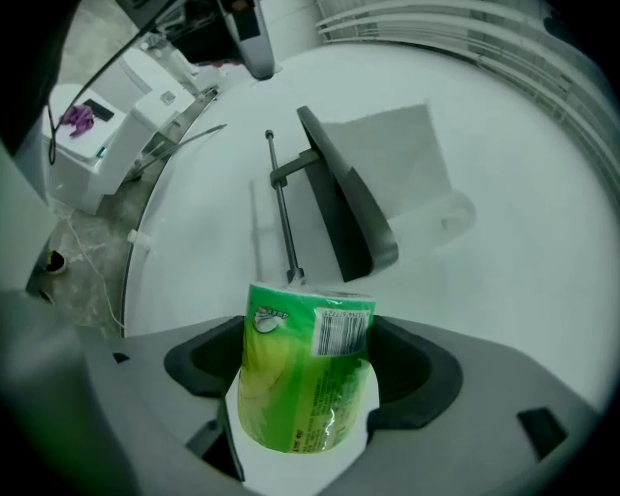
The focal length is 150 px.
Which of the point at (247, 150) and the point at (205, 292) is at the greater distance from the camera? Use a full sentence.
Of the pair the point at (247, 150) and the point at (205, 292), the one farther out is the point at (247, 150).

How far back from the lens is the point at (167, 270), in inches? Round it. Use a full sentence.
The z-distance from the camera to the point at (167, 270) is 14 inches.

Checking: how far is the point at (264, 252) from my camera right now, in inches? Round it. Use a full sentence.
The camera's distance to the point at (264, 252) comes out to 10 inches.

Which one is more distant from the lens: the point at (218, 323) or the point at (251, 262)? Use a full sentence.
Of the point at (218, 323) and the point at (251, 262), the more remote from the camera is the point at (251, 262).

